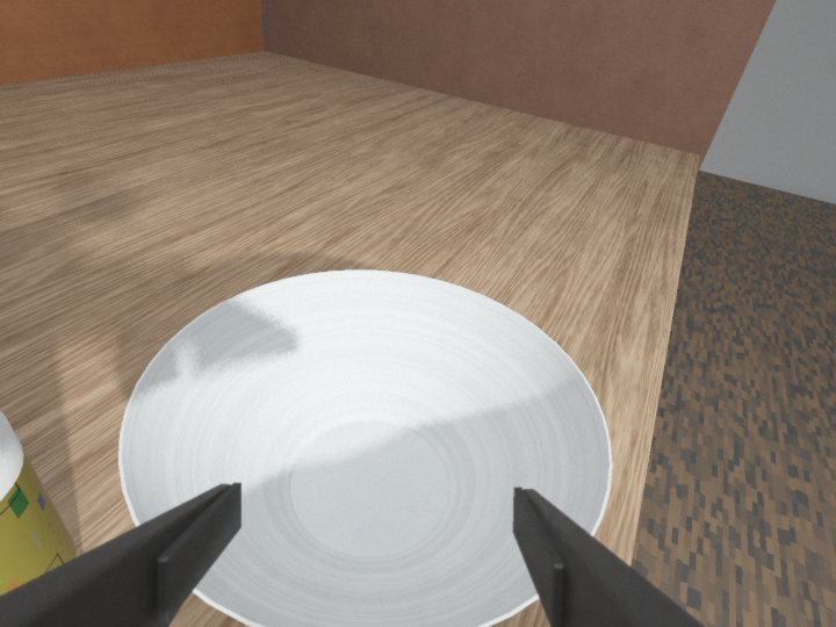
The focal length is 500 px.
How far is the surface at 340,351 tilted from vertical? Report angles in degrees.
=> 45
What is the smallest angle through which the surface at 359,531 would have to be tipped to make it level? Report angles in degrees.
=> 0
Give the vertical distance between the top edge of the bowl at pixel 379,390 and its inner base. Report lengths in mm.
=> 77
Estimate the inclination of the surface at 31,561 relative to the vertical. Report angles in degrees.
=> 0
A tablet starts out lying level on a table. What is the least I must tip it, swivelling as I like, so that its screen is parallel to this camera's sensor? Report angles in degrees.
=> 54
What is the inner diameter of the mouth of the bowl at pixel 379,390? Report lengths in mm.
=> 236
